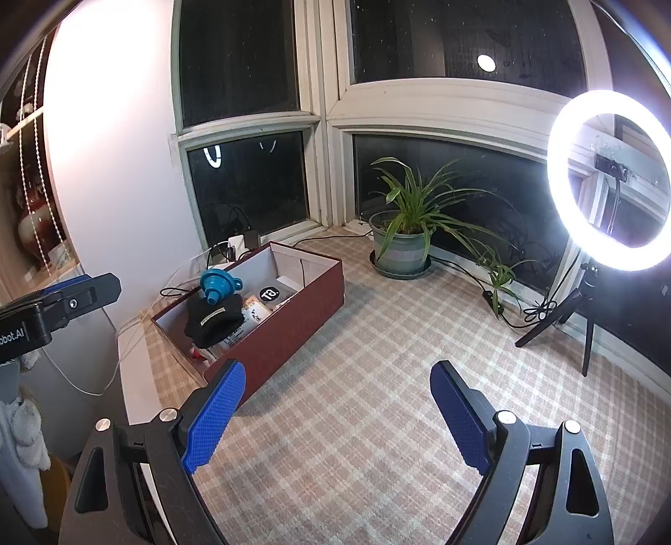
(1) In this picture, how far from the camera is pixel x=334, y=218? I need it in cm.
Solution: 81.9 cm
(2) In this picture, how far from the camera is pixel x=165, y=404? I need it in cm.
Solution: 32.5 cm
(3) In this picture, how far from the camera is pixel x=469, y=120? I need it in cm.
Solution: 37.6 cm
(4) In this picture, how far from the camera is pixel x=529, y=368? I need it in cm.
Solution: 34.2 cm
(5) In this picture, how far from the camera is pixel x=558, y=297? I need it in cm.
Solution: 39.4 cm
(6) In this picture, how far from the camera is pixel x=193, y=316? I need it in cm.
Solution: 35.0 cm
